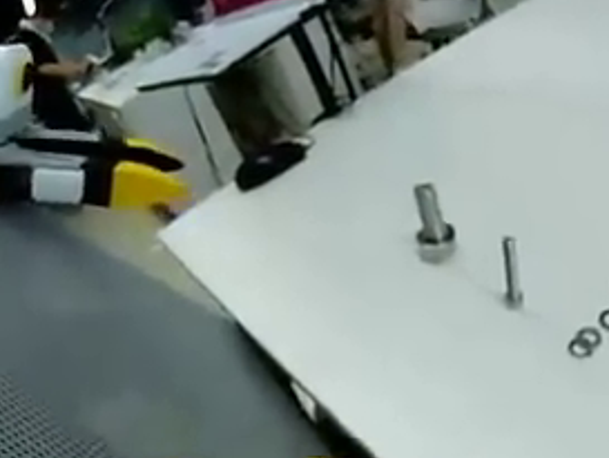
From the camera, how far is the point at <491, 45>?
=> 81.7 cm.
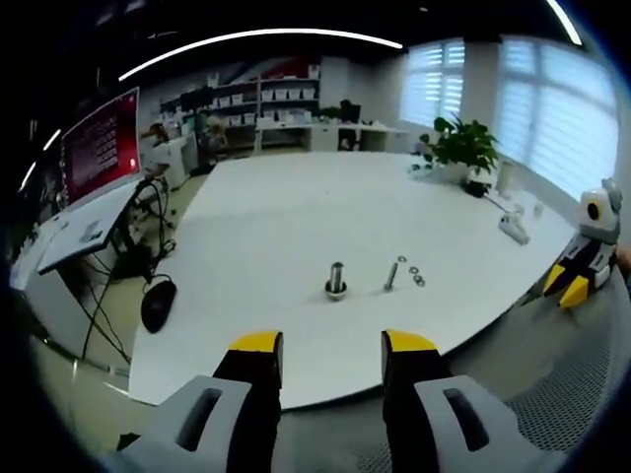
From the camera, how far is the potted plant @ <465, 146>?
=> 75.0 cm.
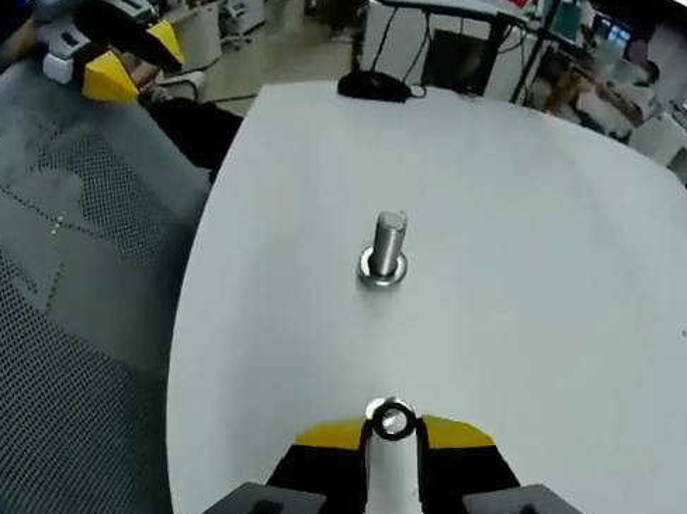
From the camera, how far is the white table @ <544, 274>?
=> 24.6 cm.
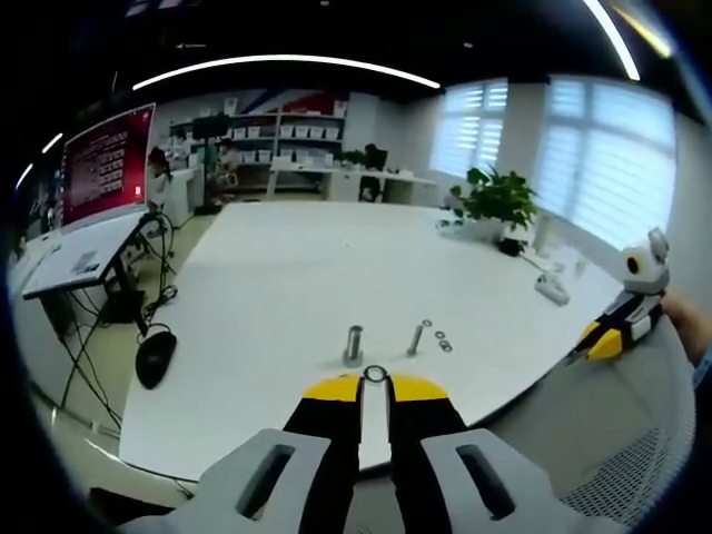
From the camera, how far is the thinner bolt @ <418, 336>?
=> 36.2 cm.
